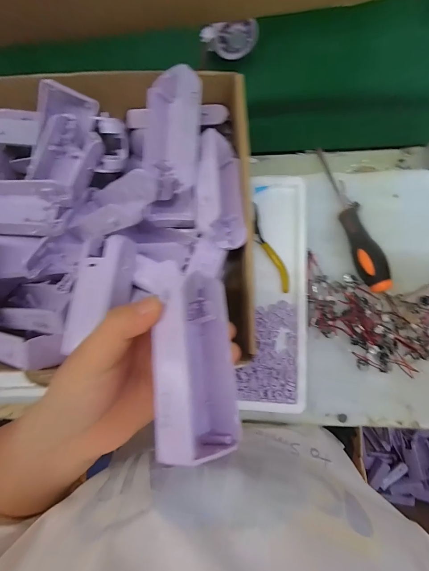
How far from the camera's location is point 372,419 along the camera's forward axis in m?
0.316

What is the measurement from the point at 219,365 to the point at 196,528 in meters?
0.101

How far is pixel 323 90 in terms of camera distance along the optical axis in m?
0.532

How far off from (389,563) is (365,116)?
2.059ft

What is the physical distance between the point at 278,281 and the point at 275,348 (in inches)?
3.03

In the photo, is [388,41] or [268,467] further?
[388,41]

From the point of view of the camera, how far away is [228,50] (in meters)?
0.414

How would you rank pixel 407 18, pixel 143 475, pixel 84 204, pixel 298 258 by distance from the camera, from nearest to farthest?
pixel 143 475, pixel 84 204, pixel 298 258, pixel 407 18

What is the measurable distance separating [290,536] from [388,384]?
0.699 feet

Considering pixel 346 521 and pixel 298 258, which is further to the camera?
pixel 298 258

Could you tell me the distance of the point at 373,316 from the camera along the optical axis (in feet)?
1.072

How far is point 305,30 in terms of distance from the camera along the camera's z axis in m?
0.487

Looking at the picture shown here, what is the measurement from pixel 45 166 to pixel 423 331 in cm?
44.2

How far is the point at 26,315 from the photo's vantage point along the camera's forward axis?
0.859 feet

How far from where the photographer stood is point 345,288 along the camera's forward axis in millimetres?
335

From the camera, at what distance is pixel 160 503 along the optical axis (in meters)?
0.187

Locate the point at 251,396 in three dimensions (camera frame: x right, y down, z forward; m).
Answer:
(0.041, 0.122, 0.310)

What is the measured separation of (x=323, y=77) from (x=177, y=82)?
420 mm

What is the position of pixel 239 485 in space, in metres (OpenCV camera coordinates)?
(0.018, 0.142, 0.201)

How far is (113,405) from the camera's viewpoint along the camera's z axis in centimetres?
18.2

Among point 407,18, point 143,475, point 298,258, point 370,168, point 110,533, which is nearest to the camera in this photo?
point 110,533

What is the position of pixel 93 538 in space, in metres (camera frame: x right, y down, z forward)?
(-0.075, 0.157, 0.176)

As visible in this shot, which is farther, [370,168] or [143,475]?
[370,168]
